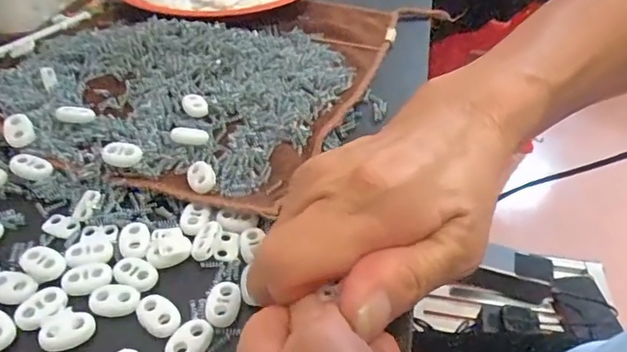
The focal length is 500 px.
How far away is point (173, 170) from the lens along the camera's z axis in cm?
29.2

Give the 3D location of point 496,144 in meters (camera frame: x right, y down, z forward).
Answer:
(0.074, -0.013, 0.203)

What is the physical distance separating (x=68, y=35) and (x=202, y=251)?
0.266 m

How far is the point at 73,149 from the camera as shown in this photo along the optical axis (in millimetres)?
305

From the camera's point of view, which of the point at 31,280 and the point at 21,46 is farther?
the point at 21,46

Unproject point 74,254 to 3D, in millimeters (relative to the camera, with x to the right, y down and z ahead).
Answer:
(-120, 39, 251)

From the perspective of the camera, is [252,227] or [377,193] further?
[252,227]

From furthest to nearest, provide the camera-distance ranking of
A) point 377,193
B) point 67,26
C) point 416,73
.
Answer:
point 416,73 > point 67,26 > point 377,193

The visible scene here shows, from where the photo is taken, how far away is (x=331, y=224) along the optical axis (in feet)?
0.521

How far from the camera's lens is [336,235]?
157 millimetres

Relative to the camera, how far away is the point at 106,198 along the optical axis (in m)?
0.283

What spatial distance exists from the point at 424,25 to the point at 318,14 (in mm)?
102

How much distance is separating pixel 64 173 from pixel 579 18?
296 millimetres

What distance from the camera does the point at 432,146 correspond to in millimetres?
191

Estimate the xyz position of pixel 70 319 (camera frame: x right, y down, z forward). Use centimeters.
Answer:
(-10.9, 6.4, 22.4)

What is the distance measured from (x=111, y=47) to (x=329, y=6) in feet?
0.637

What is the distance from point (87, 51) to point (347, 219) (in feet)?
1.062

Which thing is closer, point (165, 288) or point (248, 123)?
point (165, 288)

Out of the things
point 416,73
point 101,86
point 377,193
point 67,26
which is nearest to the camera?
point 377,193

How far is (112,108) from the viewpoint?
1.139 feet

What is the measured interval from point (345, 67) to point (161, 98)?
0.456ft

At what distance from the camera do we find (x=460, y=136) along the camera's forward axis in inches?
7.89

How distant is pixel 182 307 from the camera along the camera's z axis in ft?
0.761
